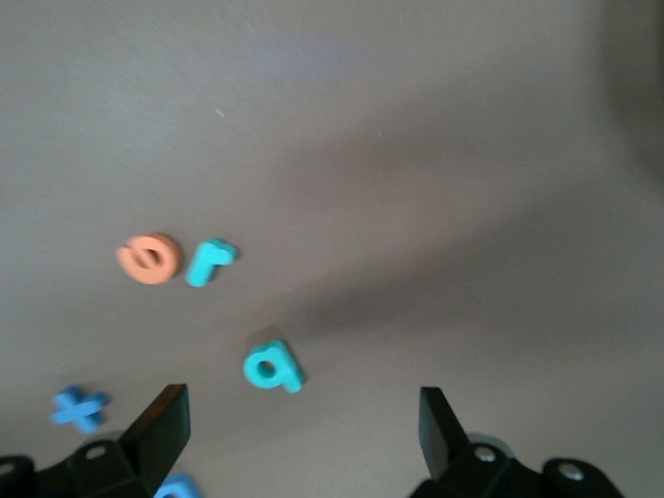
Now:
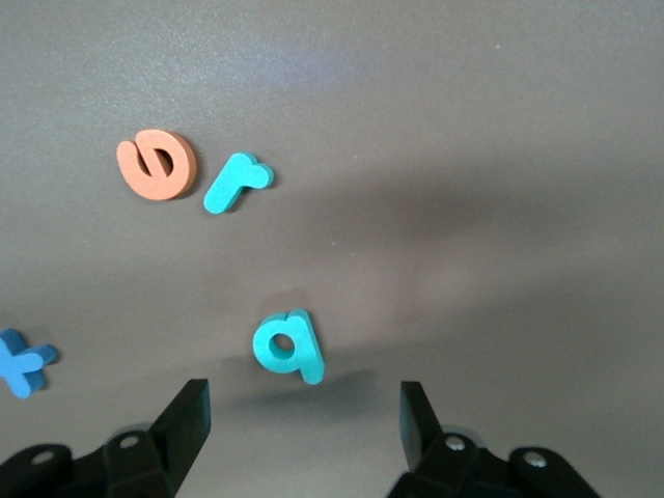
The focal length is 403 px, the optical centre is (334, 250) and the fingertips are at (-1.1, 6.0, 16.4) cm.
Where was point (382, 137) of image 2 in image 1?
[309, 211]
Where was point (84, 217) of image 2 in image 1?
[105, 301]
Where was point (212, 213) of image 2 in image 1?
[195, 286]
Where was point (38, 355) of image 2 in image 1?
[94, 401]
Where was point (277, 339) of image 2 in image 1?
[262, 364]
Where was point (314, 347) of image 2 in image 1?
[292, 365]
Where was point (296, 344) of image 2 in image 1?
[277, 366]
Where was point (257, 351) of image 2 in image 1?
[248, 376]
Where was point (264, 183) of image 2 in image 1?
[227, 260]
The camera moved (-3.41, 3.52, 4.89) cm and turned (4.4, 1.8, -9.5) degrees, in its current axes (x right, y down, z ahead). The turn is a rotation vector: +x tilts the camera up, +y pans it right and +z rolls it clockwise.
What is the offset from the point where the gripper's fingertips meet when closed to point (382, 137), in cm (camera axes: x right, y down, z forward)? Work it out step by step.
In image 1: (309, 211)
Lens distortion: small
Corrected for the turn = (309, 211) rotated by (-4.4, -1.8, 9.5) degrees = (301, 237)
Shift in y = 237 − 137 = 100 px
Pixels from centre = 237 − 250 = -13 px
Depth = (focal length × move down − pixels from centre × move ahead) ÷ shift = (403 × 3.52 − (-13) × 4.89) ÷ 100 = (1418.56 − (-63.57)) ÷ 100 = 1482.13 ÷ 100 = 14.8 cm
Right of the camera = (x − centre x) × depth ÷ focal length = (382 − 334) × 14.8 ÷ 403 = 1.8 cm
Down from the camera = (y − centre y) × depth ÷ focal length = (137 − 250) × 14.8 ÷ 403 = -4.1 cm
Offset = (right, down, depth) − fingertips = (1.8, -4.1, 14.8) − (-1.1, 6.0, 16.4) = (2.9, -10.1, -1.6) cm
Would the fingertips close on that exact spot? no
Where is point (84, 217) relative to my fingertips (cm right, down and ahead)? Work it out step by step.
In image 1: (105, 301)
Lens distortion: small
Corrected for the turn = (105, 301) rotated by (-4.4, -1.8, 9.5) degrees = (78, 293)
Shift in y = 293 − 217 = 76 px
Pixels from centre = 293 − 250 = 43 px
Depth = (focal length × move down − pixels from centre × move ahead) ÷ shift = (403 × 3.52 − 43 × 4.89) ÷ 76 = (1418.56 − 210.27) ÷ 76 = 1208.29 ÷ 76 = 15.9 cm
Right of the camera = (x − centre x) × depth ÷ focal length = (84 − 334) × 15.9 ÷ 403 = -9.9 cm
Down from the camera = (y − centre y) × depth ÷ focal length = (217 − 250) × 15.9 ÷ 403 = -1.3 cm
Offset = (right, down, depth) − fingertips = (-9.9, -1.3, 15.9) − (-1.1, 6.0, 16.4) = (-8.8, -7.3, -0.5) cm
Would the fingertips close on that exact spot? no
